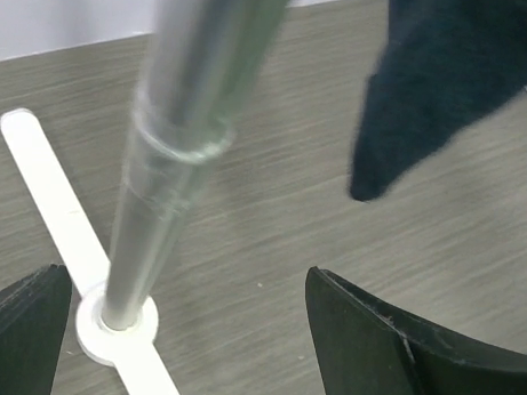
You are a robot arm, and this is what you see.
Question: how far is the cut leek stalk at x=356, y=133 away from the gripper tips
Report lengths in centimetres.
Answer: This photo doesn't show any cut leek stalk.

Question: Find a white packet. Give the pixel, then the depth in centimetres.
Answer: I'd need a view that shows the white packet, and this one doesn't.

